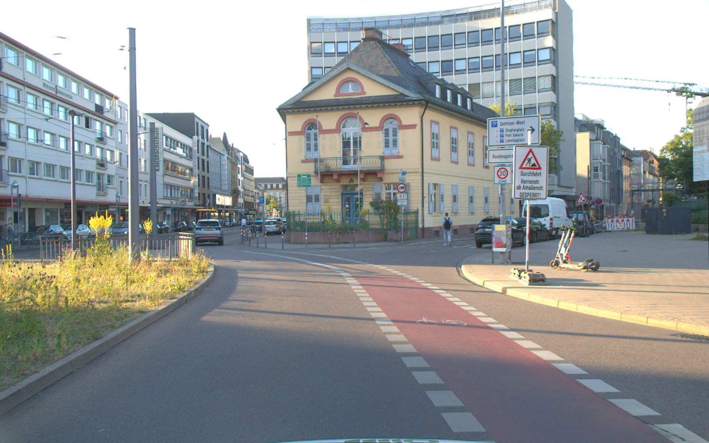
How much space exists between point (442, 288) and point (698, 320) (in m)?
6.28

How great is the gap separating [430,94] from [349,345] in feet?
128

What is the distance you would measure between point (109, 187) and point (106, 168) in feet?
7.75

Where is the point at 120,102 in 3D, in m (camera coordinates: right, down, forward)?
(-29.29, -13.37, 72.69)

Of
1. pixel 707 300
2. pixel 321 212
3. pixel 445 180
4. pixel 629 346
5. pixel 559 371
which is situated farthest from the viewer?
pixel 445 180

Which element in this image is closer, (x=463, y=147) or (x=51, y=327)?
(x=51, y=327)

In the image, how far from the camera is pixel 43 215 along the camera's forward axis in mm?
54106

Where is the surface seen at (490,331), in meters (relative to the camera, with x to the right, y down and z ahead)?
(1.96, 1.63, 9.00)

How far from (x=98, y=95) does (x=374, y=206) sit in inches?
1742

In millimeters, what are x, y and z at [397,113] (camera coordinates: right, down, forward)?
(2495, -6762, 40457)

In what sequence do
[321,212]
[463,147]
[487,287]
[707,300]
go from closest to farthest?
[707,300], [487,287], [321,212], [463,147]

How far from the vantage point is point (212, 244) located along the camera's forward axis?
3743cm

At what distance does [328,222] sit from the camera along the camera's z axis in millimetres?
41683

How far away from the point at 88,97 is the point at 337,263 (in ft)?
174

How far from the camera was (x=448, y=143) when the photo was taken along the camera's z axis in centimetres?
4440

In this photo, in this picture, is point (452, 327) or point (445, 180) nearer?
point (452, 327)

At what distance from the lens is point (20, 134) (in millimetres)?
50839

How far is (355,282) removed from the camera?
15612mm

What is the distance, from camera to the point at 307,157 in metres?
42.1

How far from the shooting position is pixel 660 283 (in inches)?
571

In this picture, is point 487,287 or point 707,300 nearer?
point 707,300

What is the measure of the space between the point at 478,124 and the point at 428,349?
4306 centimetres

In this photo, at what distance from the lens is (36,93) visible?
52.5m
